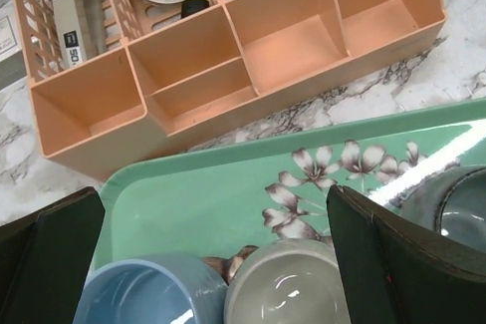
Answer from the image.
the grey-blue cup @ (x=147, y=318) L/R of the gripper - Left.
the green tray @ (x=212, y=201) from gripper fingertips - 0.186 m.
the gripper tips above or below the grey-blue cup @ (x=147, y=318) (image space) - Above.
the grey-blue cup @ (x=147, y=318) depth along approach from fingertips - 0.013 m.
